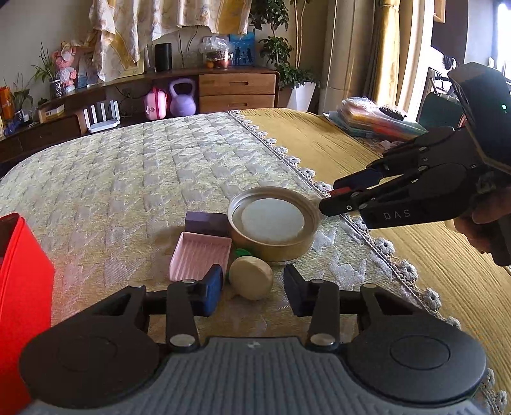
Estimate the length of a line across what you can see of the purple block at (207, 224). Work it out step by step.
Real size ≈ 1.9 cm
Opposite edges: (207, 234), (209, 212)
Size in pixels = √((209 - 207)² + (234 - 212)²) = 22 px
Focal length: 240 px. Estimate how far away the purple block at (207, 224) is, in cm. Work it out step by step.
Depth = focal length × real size / size in pixels = 240 × 1.9 / 22 = 20.7 cm
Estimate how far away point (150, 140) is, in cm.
36.7
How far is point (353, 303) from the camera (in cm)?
8.9
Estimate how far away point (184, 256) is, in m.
0.178
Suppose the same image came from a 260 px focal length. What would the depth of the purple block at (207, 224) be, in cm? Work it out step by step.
Depth = focal length × real size / size in pixels = 260 × 1.9 / 22 = 22.5 cm
